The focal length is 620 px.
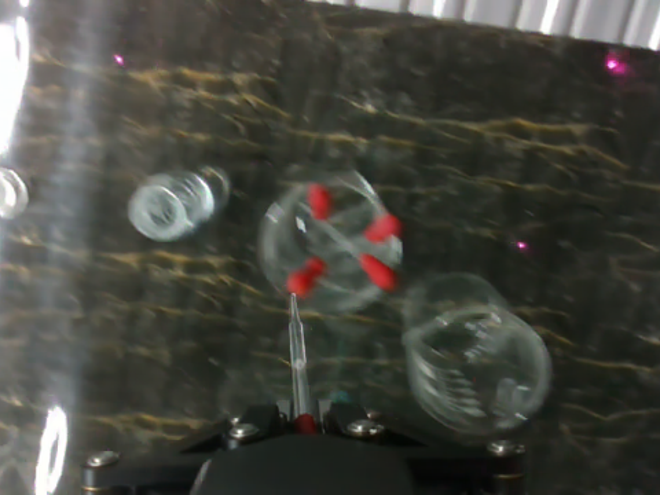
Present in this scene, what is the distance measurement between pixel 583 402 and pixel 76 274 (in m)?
0.43

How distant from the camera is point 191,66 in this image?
1.520 ft

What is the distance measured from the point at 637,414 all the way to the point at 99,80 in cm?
50.1

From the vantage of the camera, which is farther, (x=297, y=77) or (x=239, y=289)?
(x=239, y=289)

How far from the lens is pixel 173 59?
46.2 cm

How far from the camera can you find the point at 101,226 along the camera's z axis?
492 millimetres

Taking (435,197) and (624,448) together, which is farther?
(624,448)

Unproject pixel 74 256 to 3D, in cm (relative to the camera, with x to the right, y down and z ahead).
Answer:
(-20.6, 0.7, 49.9)

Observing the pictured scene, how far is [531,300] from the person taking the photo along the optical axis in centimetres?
49.5

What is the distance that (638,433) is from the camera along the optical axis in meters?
0.52

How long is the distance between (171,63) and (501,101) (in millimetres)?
247

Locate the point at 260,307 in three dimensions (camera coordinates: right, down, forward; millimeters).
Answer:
(-57, 49, 504)

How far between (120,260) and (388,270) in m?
0.24

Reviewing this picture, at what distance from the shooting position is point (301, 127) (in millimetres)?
471

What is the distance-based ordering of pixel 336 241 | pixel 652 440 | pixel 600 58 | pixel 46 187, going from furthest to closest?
pixel 652 440 → pixel 46 187 → pixel 600 58 → pixel 336 241

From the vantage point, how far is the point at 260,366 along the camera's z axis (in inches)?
20.30

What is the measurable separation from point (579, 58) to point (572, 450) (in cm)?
31.3

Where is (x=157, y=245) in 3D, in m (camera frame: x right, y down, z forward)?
(-0.138, -0.002, 0.495)

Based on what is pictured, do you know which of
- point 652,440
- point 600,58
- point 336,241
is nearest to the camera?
point 336,241

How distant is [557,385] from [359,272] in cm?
21.9

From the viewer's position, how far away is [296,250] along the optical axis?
0.41 meters

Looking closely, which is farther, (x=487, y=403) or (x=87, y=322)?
(x=87, y=322)

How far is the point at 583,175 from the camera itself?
0.47m
